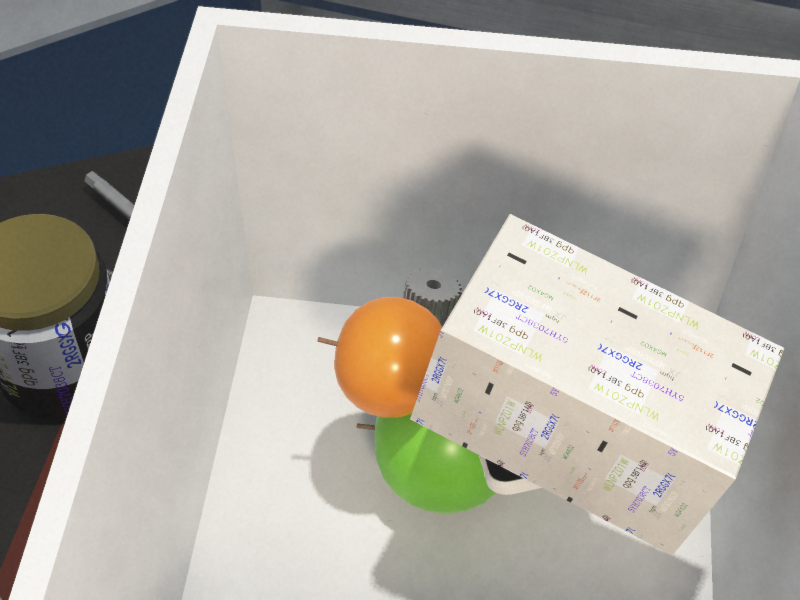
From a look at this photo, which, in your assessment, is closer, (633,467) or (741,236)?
(633,467)

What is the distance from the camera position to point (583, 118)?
63.4 cm

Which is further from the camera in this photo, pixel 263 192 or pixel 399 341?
pixel 263 192

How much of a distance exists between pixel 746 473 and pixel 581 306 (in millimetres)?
156

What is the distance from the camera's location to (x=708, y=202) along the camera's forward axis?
26.47 inches

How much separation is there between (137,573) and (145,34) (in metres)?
1.546

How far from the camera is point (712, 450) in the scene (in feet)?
1.641

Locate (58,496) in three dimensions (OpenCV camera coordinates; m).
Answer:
(-0.123, 0.071, 0.462)

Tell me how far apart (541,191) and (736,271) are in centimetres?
11.8

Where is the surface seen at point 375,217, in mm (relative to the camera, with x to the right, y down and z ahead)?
(-14, -46, 714)

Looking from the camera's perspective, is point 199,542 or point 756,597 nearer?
point 756,597

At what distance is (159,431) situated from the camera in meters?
0.582

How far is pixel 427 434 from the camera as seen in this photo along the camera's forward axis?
25.34 inches

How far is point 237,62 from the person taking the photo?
0.632 meters

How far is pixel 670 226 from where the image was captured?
27.21 inches

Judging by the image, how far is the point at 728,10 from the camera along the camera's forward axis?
1.783 meters

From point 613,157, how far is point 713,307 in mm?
139
